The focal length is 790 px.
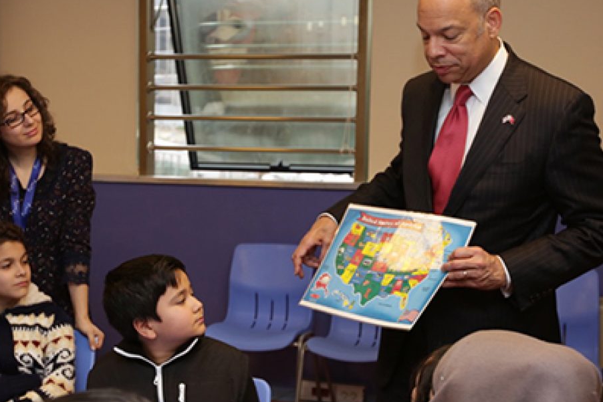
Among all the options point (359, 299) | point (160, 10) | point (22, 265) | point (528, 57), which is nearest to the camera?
point (359, 299)

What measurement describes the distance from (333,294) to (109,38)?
312 cm

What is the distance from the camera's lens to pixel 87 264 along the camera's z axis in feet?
8.77

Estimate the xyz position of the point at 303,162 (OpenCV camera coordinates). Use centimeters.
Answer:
(1, -23, 469)

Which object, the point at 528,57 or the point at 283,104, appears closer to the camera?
the point at 528,57

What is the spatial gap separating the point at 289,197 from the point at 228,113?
0.83 meters

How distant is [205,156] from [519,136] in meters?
3.21

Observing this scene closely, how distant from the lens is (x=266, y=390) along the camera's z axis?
198 cm

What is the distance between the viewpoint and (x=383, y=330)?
2.05 meters

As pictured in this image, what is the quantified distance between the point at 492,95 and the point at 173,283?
950 mm

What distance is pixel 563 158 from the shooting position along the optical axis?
6.18ft

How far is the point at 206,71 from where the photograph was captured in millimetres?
4813

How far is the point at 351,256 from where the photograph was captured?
6.61ft

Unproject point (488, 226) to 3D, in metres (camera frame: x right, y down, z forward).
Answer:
(0.46, 0.06, 1.95)

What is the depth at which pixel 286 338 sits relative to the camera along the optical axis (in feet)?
12.5

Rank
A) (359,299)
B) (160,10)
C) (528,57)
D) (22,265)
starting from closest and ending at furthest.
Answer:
(359,299) → (22,265) → (528,57) → (160,10)

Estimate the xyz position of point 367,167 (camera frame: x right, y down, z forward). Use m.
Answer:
(0.35, -0.18, 4.27)

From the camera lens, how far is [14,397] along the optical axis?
7.19 ft

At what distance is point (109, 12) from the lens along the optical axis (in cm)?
457

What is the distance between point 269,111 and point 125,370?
291 cm

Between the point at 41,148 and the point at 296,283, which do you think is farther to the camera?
the point at 296,283

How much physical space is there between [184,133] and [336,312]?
3143 millimetres
